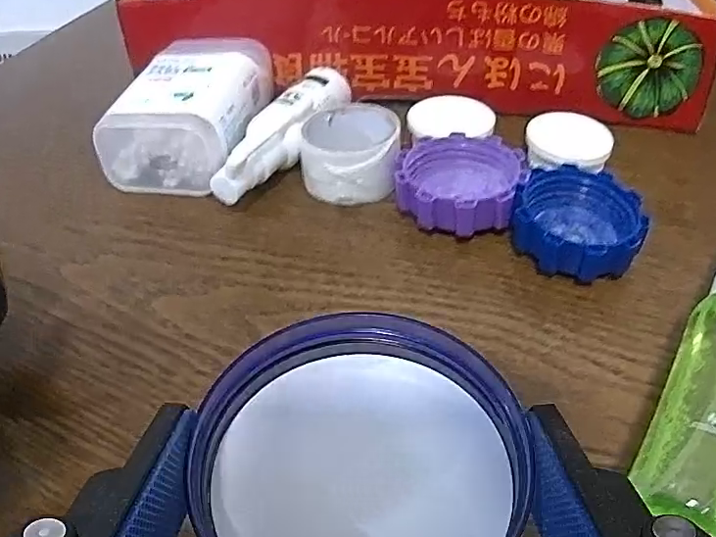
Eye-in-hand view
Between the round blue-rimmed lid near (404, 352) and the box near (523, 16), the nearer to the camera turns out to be the round blue-rimmed lid.
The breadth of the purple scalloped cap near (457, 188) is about five centimetres.
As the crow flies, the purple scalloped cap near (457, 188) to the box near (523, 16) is ten centimetres.
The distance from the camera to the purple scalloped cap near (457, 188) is twenty-three centimetres.
